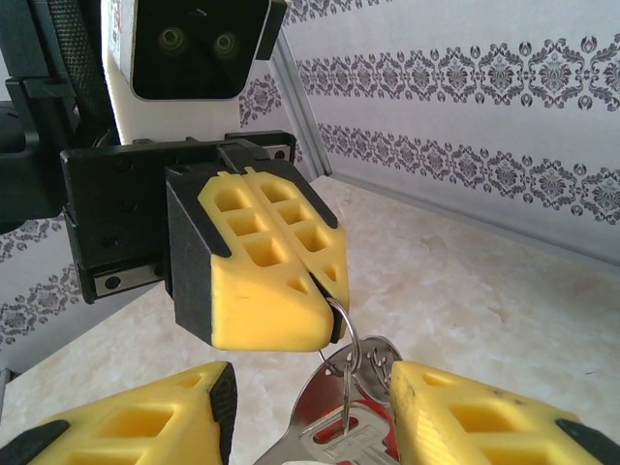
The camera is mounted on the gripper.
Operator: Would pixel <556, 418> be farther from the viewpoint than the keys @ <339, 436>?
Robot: No.
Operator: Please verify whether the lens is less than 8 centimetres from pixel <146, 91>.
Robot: No.
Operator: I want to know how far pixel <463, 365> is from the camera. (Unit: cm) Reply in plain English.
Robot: Pixel <463, 365> is at a depth of 39.2 centimetres.
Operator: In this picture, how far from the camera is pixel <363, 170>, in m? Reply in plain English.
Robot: The z-distance from the camera to pixel <363, 170> is 0.779 metres.
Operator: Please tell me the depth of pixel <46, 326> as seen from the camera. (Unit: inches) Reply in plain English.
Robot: Relative to the camera, pixel <46, 326> sits at a depth of 27.0 inches.
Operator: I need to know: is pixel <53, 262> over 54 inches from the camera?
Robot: No.
